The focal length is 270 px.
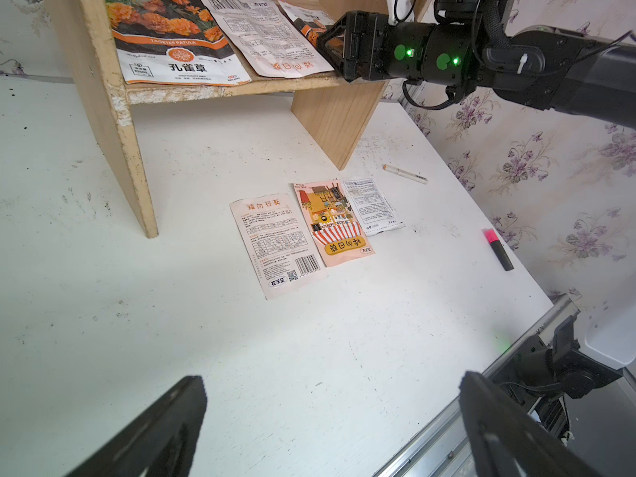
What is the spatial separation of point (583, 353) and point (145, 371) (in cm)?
57.9

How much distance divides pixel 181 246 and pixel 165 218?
0.051 metres

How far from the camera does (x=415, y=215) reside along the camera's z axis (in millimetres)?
614

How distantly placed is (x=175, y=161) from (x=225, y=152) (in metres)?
0.087

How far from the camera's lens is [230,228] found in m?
0.441

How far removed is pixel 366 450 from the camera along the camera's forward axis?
0.347 meters

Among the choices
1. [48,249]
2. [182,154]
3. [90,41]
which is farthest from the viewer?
[182,154]

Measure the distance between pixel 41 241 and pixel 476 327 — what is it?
688mm

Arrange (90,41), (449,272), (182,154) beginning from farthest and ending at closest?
1. (449,272)
2. (182,154)
3. (90,41)

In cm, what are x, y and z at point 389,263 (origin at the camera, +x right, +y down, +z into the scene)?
(14.0, 4.5, 51.3)

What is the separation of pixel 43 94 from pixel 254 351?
20.27 inches

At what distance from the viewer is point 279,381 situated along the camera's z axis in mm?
354

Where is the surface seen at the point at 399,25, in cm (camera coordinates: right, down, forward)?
(9.9, -24.2, 31.5)

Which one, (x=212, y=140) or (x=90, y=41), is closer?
(x=90, y=41)

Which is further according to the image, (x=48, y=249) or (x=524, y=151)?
(x=524, y=151)

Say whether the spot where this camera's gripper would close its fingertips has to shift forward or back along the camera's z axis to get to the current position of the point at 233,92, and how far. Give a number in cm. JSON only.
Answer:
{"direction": "forward", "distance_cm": 18.4}

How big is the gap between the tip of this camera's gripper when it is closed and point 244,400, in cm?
28.8

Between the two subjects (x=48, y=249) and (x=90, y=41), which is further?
(x=48, y=249)

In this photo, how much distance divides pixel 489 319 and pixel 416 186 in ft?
1.079

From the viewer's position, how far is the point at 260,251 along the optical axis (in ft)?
1.428

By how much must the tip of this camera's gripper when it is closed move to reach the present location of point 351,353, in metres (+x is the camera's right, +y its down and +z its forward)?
(0.045, 0.113, 0.307)

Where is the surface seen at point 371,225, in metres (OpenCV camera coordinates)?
(0.111, -0.026, 0.548)

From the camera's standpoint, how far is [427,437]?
0.377m

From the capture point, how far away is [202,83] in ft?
0.854

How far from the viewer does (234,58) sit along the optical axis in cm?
29.6

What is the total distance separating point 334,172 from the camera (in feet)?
1.941

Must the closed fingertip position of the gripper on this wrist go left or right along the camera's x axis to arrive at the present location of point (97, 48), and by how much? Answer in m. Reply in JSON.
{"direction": "left", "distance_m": 0.161}
